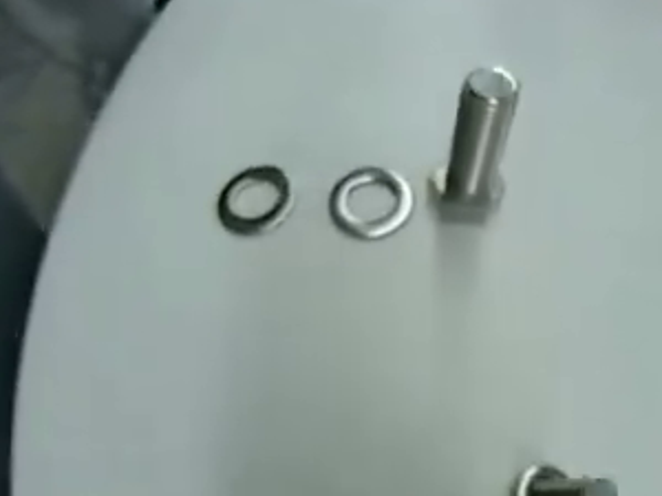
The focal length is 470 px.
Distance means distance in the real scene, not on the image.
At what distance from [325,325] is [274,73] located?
15.2 centimetres

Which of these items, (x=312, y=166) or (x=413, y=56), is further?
(x=413, y=56)

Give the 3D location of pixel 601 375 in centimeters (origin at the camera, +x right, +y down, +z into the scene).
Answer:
(10.0, 4.6, 14.8)

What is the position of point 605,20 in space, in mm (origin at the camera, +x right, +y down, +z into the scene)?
(175, -173, 262)

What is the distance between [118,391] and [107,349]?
0.065ft

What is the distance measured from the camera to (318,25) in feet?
0.893

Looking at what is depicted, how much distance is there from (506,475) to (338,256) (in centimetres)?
10.4

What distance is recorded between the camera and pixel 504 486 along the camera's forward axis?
13.5 centimetres

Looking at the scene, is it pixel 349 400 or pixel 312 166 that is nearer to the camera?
pixel 349 400

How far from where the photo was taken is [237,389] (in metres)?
0.166

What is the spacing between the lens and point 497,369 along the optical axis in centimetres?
15.6

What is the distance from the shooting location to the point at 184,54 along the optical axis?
278 millimetres

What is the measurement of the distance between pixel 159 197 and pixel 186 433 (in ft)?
0.367

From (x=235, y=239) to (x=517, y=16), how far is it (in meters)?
0.224

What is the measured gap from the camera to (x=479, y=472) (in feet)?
0.454

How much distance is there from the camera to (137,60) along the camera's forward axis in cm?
28.6

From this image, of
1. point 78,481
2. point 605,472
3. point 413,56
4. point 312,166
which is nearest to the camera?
point 605,472

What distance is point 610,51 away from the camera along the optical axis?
243mm

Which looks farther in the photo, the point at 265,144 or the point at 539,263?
the point at 265,144

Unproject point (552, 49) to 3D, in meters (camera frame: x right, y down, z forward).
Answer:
(0.123, -0.127, 0.244)

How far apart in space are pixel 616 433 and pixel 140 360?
189mm

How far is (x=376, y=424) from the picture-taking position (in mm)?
153

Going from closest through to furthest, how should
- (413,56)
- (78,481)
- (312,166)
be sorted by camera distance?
1. (78,481)
2. (312,166)
3. (413,56)
